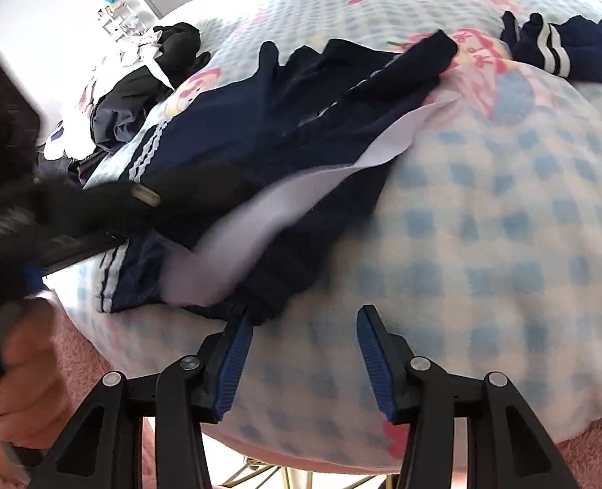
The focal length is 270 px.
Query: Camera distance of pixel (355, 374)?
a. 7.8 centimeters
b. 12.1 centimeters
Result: b.
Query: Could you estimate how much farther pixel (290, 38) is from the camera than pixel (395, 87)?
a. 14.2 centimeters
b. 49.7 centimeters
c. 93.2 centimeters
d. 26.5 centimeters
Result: a.
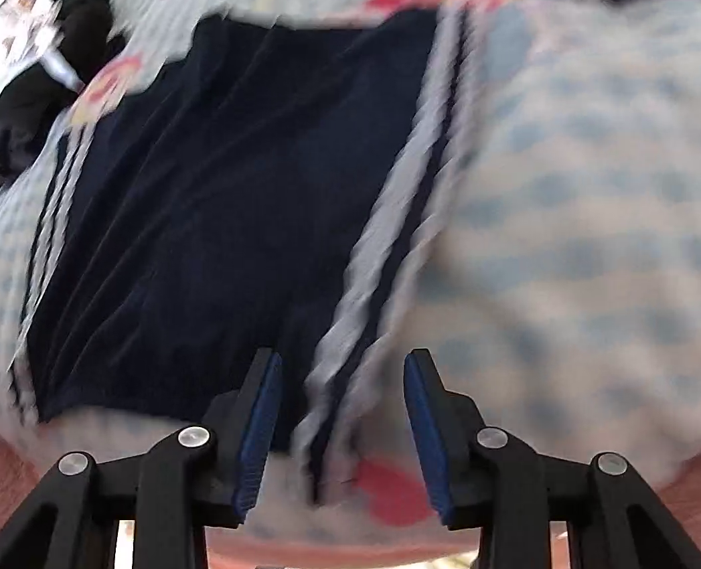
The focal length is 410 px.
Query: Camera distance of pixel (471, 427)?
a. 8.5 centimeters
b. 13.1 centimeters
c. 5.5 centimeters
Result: a.
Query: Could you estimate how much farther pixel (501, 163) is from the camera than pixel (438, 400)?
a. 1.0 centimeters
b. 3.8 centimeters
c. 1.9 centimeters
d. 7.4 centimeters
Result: d.
